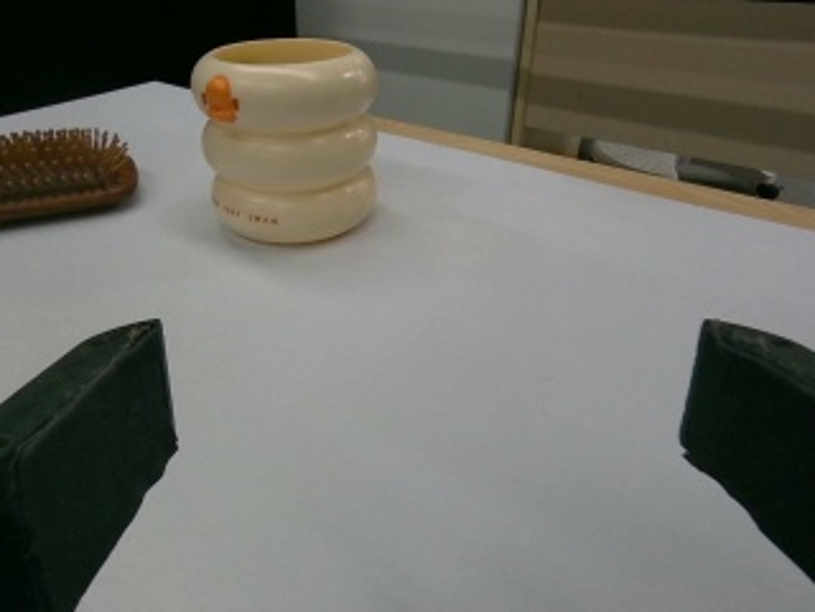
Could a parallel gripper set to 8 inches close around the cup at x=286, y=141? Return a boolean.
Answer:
true
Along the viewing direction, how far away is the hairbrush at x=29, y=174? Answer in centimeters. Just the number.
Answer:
35.6
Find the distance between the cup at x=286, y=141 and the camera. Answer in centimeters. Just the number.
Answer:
29.1
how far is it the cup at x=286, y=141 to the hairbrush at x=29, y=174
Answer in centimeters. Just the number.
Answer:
18.9
